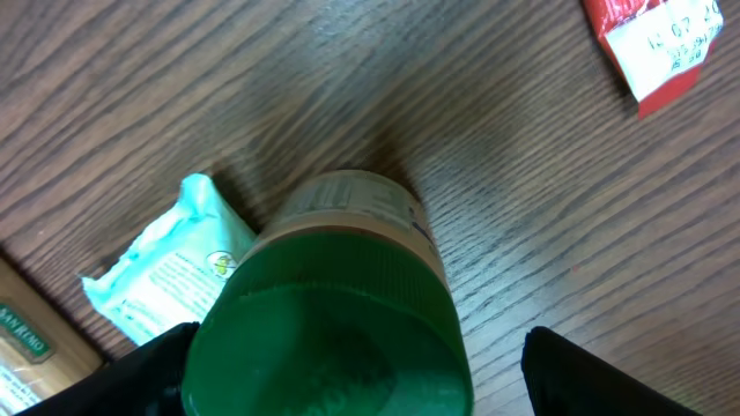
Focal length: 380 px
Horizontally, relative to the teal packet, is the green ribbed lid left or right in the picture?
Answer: right
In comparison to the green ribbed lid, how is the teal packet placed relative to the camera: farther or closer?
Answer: farther
